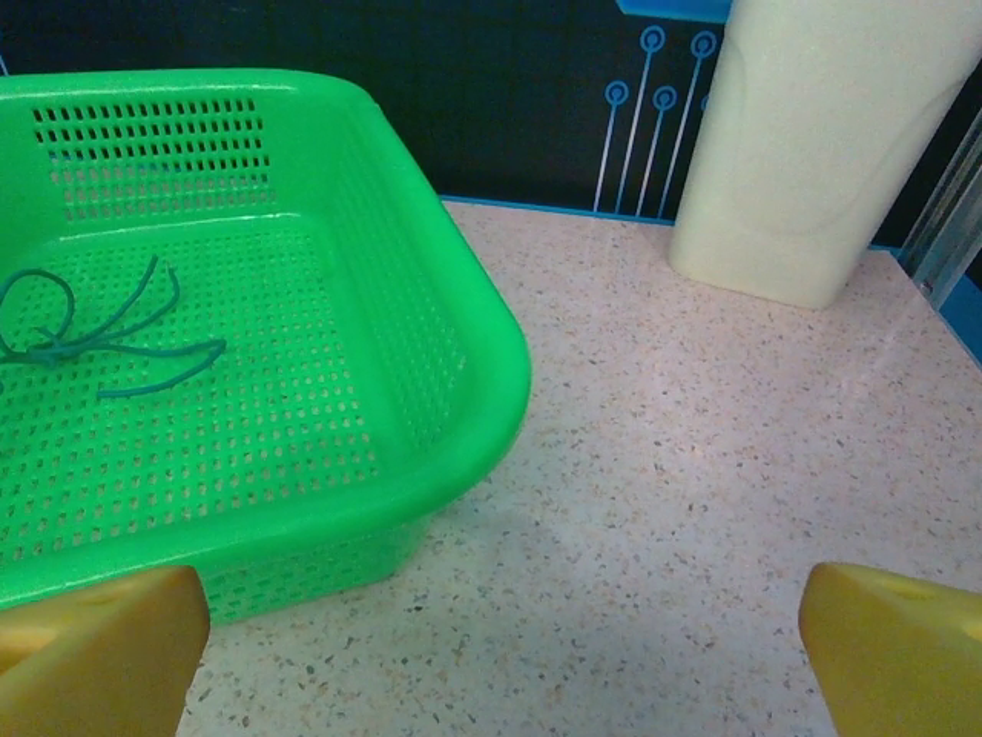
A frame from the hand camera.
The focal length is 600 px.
the green basket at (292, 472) sideways correction:
3.6 inches left
remaining stroke from fingertips to the green basket:
6.0 inches
